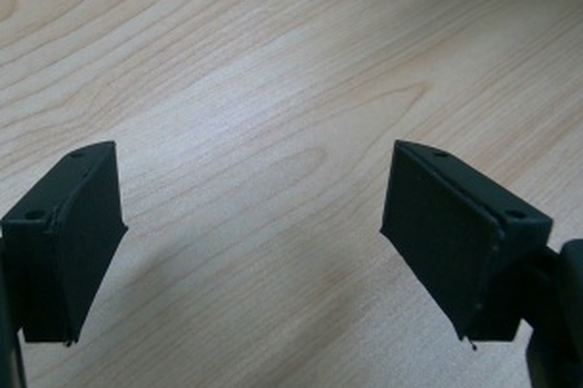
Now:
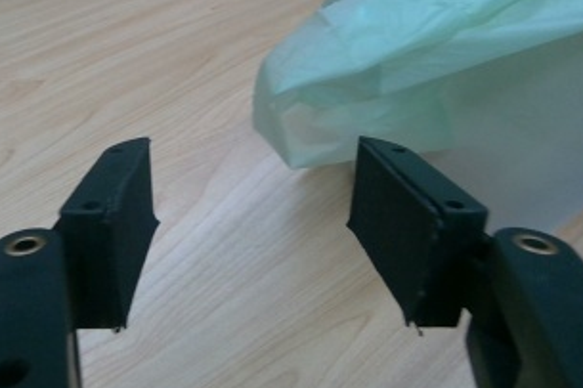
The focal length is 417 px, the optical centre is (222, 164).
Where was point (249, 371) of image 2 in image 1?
[254, 148]
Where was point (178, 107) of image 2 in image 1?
out of view
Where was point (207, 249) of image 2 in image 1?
[193, 11]
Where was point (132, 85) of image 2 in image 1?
out of view
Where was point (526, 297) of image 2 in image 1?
on the gripper
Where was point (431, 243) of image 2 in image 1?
on the gripper
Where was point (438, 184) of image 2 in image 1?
on the gripper
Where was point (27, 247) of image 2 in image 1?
on the gripper
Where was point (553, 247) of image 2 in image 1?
on the gripper
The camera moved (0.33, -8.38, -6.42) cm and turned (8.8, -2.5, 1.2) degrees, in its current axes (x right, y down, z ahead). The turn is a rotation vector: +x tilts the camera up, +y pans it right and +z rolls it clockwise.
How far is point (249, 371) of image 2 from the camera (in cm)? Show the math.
Match in image 1: (254, 148)
Lens distortion: small
With the camera's turn undone = (254, 148) rotated by (-8.8, 2.5, -1.2) degrees = (273, 211)
Shift in y = 211 - 371 = -160 px
Pixels from centre = 211 - 164 = 47 px
Depth = (focal length · move down - pixels from centre · move ahead) / shift = (417 · (-8.38) - 47 · (-6.42)) / (-160) = (-3494.46 - (-301.74)) / (-160) = -3192.72 / (-160) = 20.0 cm
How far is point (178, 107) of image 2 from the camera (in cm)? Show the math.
Match in image 1: out of view, so can't triangulate
Estimated depth ≈ 31.7 cm
